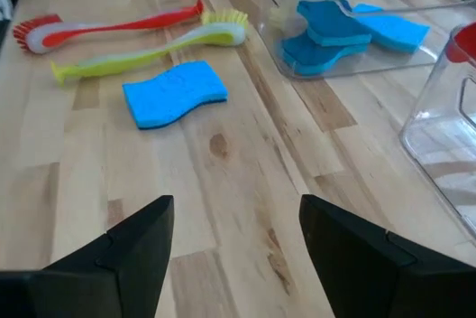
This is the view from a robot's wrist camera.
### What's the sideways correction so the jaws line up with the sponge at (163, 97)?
left 2.6 inches

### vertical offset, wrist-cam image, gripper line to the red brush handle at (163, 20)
up 3.6 inches

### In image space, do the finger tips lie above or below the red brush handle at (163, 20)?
below

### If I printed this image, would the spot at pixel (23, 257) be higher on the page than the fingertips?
no

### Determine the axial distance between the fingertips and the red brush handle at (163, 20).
14.4 inches

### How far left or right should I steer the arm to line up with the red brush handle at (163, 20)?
left 3.3 inches

